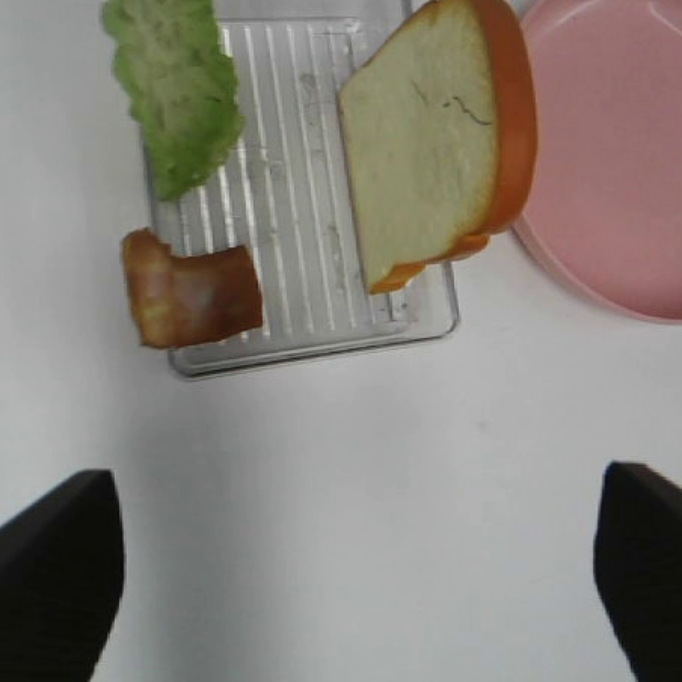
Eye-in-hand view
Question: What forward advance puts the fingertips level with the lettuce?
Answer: 0.269 m

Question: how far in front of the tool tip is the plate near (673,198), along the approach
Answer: 0.334 m

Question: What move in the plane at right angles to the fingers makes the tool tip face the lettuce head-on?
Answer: left 0.083 m / up 0.060 m

